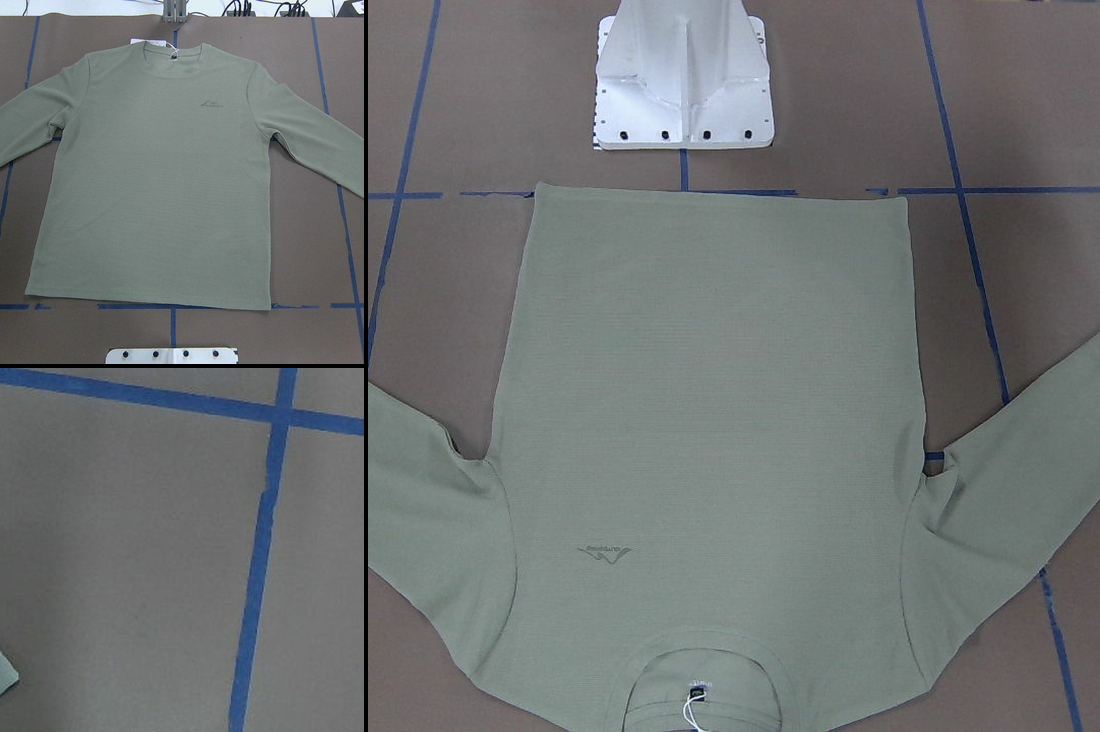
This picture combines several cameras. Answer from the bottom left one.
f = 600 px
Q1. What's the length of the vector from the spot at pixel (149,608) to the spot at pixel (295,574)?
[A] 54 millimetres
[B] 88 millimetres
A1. [B] 88 millimetres

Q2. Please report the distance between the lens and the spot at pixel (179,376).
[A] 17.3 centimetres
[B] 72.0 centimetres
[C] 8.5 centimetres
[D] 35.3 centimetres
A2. [D] 35.3 centimetres

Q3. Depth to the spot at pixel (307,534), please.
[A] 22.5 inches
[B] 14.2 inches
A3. [B] 14.2 inches

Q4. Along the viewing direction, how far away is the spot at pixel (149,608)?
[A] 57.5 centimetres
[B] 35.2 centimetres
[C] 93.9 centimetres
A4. [B] 35.2 centimetres

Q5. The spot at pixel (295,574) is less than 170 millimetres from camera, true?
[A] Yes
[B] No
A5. [B] No

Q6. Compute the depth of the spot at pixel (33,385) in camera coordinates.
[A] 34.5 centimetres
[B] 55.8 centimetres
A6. [A] 34.5 centimetres

